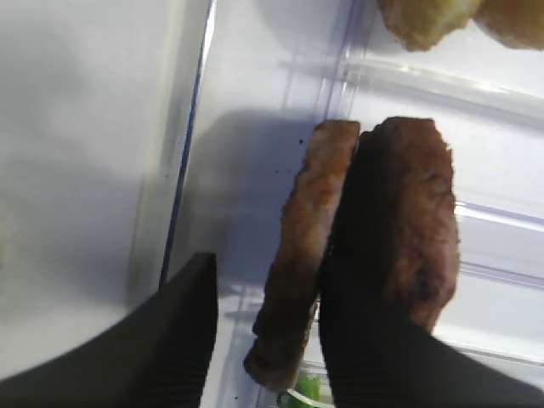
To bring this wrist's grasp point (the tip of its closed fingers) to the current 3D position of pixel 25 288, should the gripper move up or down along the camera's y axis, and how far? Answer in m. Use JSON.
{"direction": "down", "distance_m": 0.022}

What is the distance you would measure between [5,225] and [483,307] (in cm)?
23.3

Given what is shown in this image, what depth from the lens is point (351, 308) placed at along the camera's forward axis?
88mm

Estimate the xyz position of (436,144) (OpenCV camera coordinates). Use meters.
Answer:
(0.045, -0.013, 0.115)

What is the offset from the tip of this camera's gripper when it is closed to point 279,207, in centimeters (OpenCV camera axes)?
(0.3, -1.7, 7.4)

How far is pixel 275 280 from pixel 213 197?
91 mm

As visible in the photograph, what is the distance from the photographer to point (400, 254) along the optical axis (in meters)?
0.106

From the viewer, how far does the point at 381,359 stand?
0.068 meters

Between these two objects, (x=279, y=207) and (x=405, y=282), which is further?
(x=279, y=207)

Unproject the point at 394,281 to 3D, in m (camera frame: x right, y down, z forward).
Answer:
(0.031, 0.023, 0.106)

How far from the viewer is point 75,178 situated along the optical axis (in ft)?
0.624

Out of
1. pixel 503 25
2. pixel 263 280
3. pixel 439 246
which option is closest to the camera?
pixel 439 246

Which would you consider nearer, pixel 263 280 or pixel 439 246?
pixel 439 246

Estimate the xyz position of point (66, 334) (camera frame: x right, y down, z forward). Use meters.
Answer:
(-0.103, 0.071, 0.208)

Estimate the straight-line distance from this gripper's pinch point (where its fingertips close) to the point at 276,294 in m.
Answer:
0.011

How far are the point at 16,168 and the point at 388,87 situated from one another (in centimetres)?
17.0

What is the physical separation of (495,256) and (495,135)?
2.31 inches

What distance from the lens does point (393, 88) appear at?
0.185 m

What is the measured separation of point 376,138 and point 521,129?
0.100 meters

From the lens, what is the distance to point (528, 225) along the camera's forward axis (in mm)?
199

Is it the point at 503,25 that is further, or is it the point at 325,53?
the point at 325,53

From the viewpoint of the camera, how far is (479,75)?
0.184 meters

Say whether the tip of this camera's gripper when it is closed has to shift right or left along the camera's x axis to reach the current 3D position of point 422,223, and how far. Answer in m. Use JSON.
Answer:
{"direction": "right", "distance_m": 0.038}

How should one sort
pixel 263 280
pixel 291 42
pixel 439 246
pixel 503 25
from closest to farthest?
pixel 439 246
pixel 503 25
pixel 291 42
pixel 263 280

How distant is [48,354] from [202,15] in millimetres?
181

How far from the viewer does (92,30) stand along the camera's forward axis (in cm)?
17.6

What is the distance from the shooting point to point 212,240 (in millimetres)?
200
